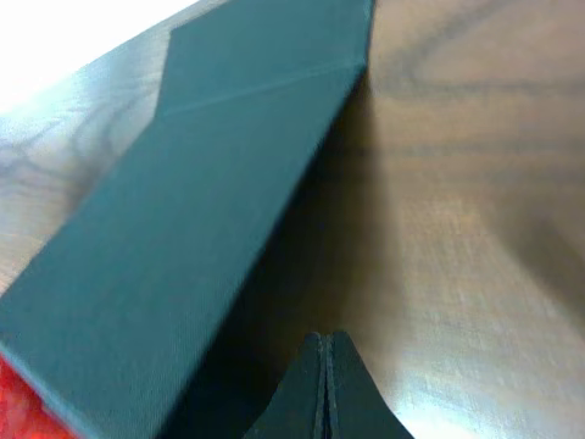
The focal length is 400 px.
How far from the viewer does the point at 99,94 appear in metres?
0.421

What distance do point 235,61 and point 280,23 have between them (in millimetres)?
41

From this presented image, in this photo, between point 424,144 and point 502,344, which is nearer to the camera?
point 502,344

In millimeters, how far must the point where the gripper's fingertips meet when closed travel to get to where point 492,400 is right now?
69

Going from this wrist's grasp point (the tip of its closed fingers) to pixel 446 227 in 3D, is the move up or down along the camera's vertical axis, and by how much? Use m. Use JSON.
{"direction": "up", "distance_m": 0.031}

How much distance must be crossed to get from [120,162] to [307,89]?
163 millimetres

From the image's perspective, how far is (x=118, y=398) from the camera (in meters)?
0.129

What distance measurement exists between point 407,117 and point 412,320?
8.3 centimetres

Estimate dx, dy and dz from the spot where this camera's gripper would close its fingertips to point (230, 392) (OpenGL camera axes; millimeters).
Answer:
(-37, -53, -108)

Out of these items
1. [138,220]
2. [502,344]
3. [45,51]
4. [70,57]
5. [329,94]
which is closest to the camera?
[502,344]

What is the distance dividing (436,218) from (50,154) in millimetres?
498

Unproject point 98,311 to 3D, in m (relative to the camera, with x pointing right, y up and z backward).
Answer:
(-0.080, -0.038, -0.170)

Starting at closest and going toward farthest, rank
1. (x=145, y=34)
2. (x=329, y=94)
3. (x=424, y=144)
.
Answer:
1. (x=424, y=144)
2. (x=329, y=94)
3. (x=145, y=34)

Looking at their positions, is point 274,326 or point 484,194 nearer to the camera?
point 484,194

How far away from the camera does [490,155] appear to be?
137 mm

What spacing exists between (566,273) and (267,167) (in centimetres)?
11.6

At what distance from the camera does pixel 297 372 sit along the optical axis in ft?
0.246

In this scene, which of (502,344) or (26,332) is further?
(26,332)

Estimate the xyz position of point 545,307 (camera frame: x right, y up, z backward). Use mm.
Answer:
(79, -28, -117)

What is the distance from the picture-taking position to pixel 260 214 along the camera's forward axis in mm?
150

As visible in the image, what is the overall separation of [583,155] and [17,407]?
0.259 meters

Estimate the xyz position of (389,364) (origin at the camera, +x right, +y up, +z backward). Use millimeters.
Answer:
(37, -56, -150)

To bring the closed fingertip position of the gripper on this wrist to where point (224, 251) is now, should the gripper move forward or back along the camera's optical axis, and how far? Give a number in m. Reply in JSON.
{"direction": "forward", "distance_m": 0.052}

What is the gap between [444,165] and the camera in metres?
0.149

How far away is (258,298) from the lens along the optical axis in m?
0.205

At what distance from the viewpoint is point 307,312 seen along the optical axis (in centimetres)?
18.1

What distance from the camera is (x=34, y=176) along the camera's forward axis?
522 millimetres
